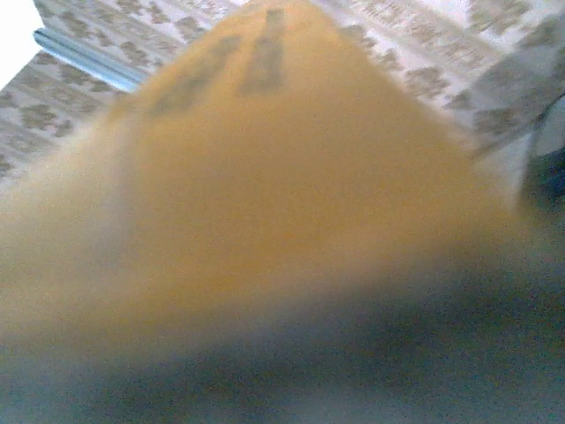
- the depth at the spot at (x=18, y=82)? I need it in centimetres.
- I'd estimate 75.8 cm.
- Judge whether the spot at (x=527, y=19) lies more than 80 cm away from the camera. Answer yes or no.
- no
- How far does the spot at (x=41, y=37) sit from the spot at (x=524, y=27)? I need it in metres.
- They're about 0.940 m apart.
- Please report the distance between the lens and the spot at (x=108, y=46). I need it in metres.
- I'd say 0.763 m.
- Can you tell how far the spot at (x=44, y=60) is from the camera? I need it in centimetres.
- The camera is 78.8 cm from the spot at (x=44, y=60).
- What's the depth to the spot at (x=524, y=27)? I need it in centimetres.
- Roughly 43.4 cm.
